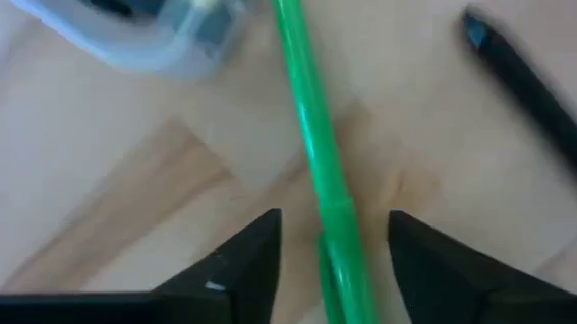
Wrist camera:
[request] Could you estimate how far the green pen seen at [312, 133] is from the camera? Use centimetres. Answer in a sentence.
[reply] The green pen seen at [312, 133] has a depth from the camera of 10.4 centimetres.
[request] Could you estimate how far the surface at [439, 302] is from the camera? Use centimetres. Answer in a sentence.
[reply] The surface at [439, 302] has a depth from the camera of 7.1 centimetres.
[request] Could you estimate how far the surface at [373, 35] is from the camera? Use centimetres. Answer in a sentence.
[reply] The surface at [373, 35] has a depth from the camera of 10.9 centimetres.
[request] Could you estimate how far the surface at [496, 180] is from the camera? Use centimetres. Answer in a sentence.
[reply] The surface at [496, 180] has a depth from the camera of 10.7 centimetres.
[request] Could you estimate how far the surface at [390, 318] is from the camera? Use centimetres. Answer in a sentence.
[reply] The surface at [390, 318] has a depth from the camera of 11.4 centimetres.
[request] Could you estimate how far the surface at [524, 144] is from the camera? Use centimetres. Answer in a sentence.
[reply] The surface at [524, 144] has a depth from the camera of 10.6 centimetres.
